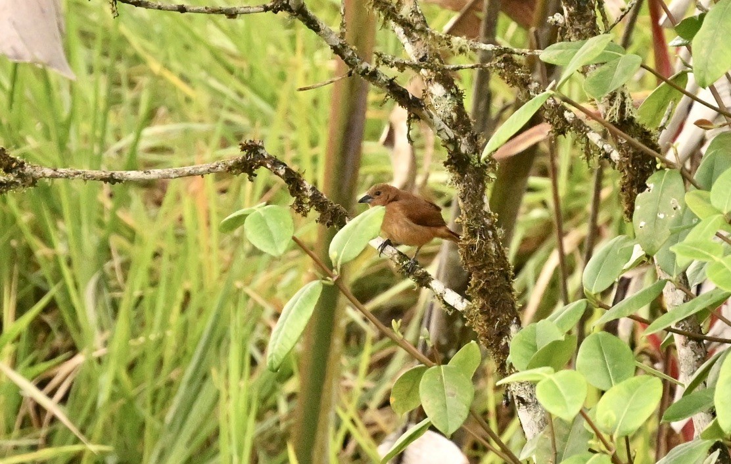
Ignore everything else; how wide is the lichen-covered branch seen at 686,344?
0.04 m

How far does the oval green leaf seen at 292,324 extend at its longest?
0.12 m

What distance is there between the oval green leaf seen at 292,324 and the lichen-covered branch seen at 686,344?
0.61 m

